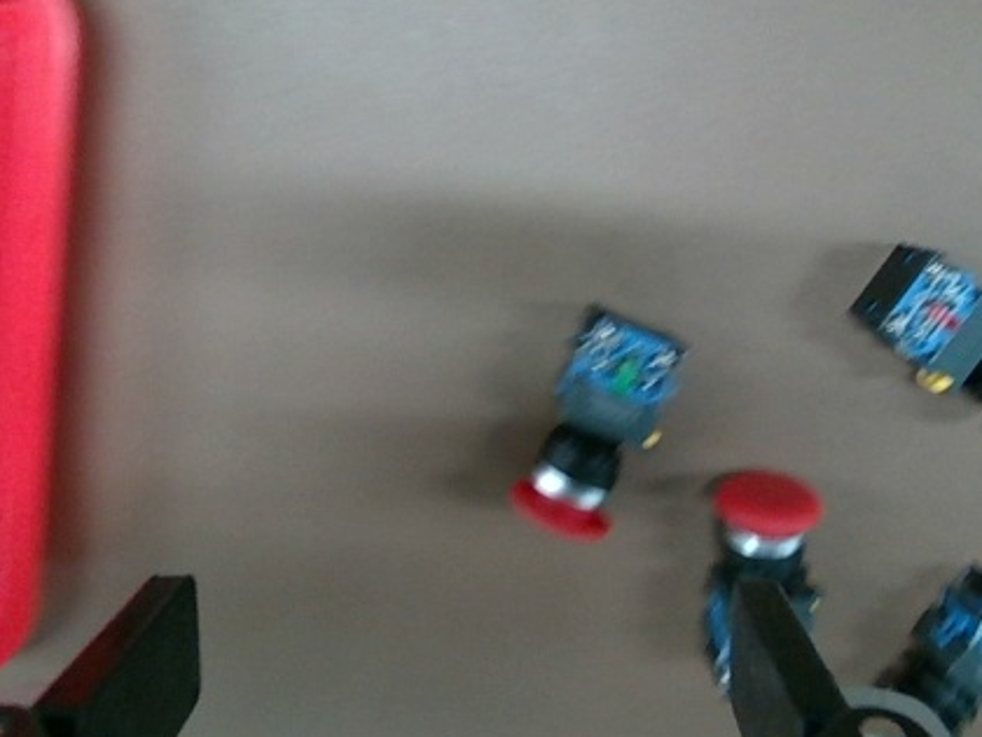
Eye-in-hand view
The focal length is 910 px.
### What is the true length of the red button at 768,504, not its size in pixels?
about 0.04 metres

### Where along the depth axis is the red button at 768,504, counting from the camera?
about 0.33 metres

